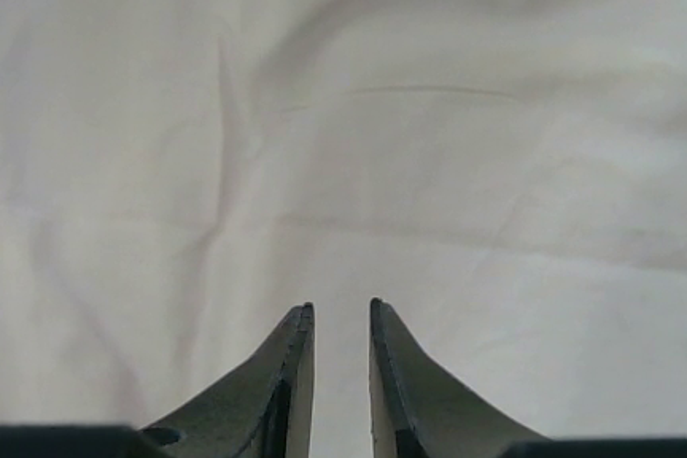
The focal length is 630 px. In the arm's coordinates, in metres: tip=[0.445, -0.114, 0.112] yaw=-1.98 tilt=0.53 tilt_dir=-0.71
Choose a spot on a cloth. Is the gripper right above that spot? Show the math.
Cloth: at (194, 96)
Spot straight below the gripper: (299, 198)
Error right in the picture: about -0.036 m
Error up in the picture: about 0.040 m
Picture right, in the arm's axes = (cos(yaw), sin(yaw)) = (cos(-1.98), sin(-1.98)) = (-0.398, -0.917)
Picture up, in the arm's axes = (-sin(yaw), cos(yaw)) = (0.917, -0.398)
Move = error right * picture right + error up * picture up = -0.036 * (-0.398, -0.917) + 0.040 * (0.917, -0.398) = (0.051, 0.017) m
Goal = tip + move = (0.445, -0.114) + (0.051, 0.017) = (0.496, -0.097) m
Distance to move = sqrt(0.051^2 + 0.017^2) = 0.054 m
Lined up (within 0.02 m)? 0.054 >= 0.02, so no
